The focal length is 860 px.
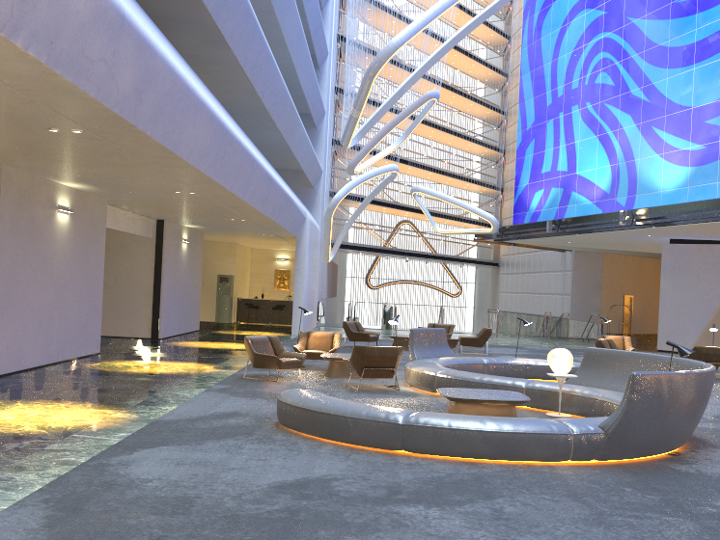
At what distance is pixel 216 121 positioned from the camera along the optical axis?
13.1 metres

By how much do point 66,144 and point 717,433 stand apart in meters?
9.55

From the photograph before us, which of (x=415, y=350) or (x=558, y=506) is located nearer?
(x=558, y=506)

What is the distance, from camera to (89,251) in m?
18.2

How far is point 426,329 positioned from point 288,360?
3.27 metres

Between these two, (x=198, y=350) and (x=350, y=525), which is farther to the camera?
(x=198, y=350)

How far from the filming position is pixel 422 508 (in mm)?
6692

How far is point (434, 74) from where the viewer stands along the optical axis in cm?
5052

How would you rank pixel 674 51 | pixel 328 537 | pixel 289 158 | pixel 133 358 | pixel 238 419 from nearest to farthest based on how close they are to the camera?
1. pixel 328 537
2. pixel 238 419
3. pixel 133 358
4. pixel 674 51
5. pixel 289 158

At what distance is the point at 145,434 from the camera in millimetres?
9371

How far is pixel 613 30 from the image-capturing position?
32271 mm

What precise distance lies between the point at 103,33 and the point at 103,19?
0.55 feet

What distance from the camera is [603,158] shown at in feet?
106

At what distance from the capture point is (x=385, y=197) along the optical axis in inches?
1833

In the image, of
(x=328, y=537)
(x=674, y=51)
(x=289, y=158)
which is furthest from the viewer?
(x=289, y=158)

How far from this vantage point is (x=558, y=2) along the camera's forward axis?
36532mm

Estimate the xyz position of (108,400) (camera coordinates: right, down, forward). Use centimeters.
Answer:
(-349, 182, 1191)

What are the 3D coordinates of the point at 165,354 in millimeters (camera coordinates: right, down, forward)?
(-4474, 1947, 19734)

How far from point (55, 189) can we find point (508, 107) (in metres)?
45.9

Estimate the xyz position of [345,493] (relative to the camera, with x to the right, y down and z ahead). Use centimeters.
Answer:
(-12, 186, 709)

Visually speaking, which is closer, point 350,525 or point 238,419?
point 350,525

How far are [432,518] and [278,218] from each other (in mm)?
18061

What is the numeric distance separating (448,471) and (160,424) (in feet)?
12.2
